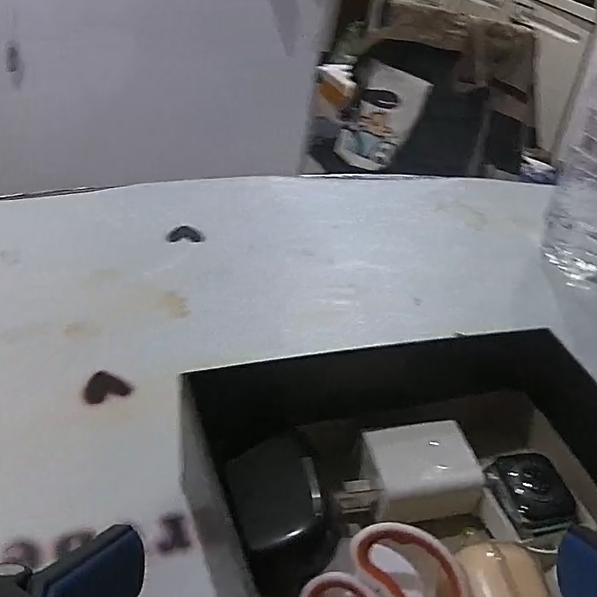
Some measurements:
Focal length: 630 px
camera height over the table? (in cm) 24.3cm.
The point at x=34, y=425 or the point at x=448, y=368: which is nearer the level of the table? The point at x=34, y=425.
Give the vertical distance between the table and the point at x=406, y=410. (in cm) 2.6cm.
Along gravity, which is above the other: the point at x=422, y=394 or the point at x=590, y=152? The point at x=590, y=152.
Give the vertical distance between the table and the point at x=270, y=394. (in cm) 5.1cm.
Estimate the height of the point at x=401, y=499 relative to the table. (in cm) 2.5cm.
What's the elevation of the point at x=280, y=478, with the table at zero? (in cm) 4.2cm.
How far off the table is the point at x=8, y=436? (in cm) 0.0cm.
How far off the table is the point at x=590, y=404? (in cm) 5.7cm.
